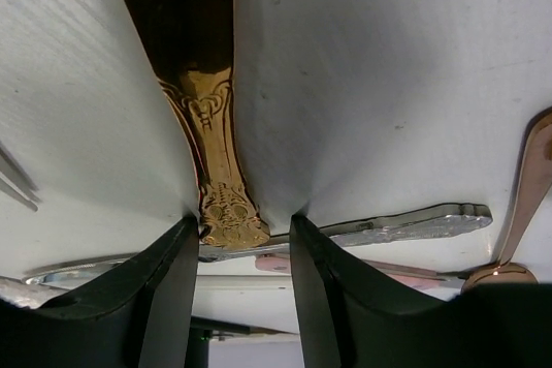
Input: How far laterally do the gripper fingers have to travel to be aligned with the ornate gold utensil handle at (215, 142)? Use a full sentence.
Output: With respect to the gripper tips, the lateral displacement of the ornate gold utensil handle at (215, 142) is 0.6 centimeters left.
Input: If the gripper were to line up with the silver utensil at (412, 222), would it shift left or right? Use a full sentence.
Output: To center on the silver utensil at (412, 222), the arm must translate right.
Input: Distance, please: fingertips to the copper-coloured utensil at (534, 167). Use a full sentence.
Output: Measured at the fingertips, my distance to the copper-coloured utensil at (534, 167) is 9.0 centimeters.
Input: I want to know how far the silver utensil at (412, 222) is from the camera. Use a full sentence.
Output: The distance between the lens and the silver utensil at (412, 222) is 14.4 centimeters.
